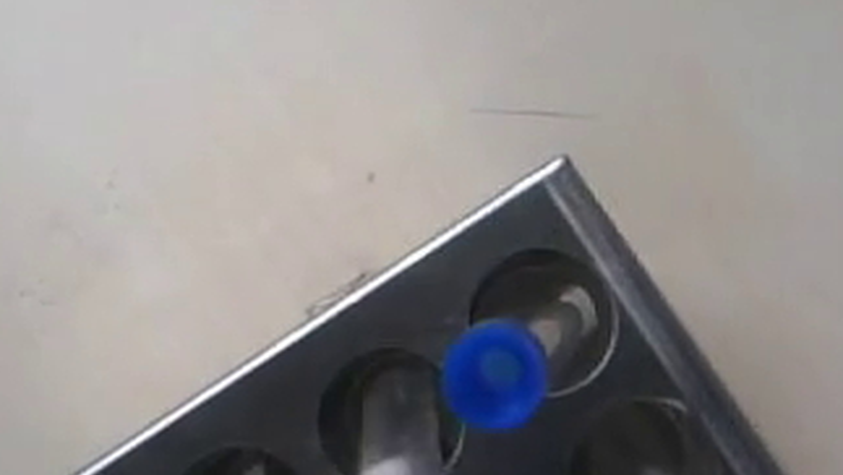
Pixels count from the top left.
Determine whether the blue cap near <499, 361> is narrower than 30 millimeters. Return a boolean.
True
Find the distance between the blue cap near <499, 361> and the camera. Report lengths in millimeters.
Approx. 148 millimeters
